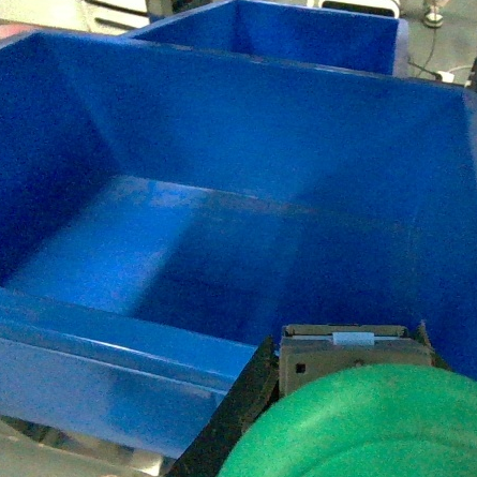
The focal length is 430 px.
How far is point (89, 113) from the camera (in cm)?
51.7
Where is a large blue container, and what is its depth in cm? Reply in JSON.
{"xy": [238, 31], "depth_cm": 86.7}
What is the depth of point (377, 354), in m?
0.084
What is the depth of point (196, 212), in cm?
51.7
